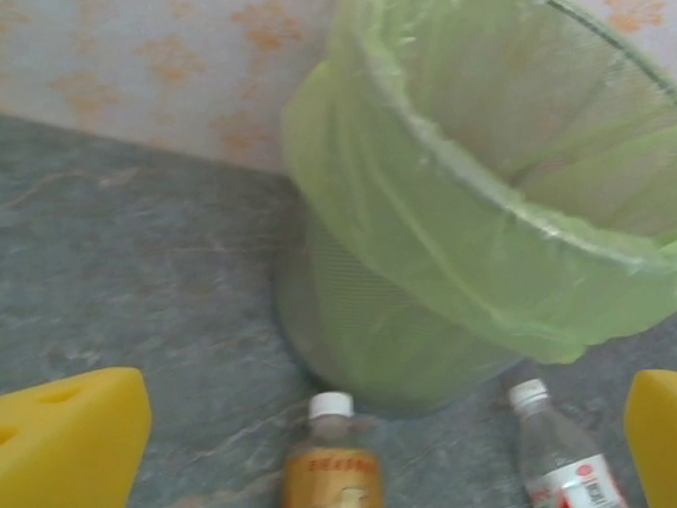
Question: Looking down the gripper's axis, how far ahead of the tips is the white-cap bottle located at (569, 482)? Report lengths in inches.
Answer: 8.1 in

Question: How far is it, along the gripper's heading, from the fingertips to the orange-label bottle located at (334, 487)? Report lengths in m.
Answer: 0.155 m

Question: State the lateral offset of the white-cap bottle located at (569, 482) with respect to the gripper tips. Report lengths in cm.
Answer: right by 13.9 cm

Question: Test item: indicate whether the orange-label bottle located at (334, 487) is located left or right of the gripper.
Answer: left

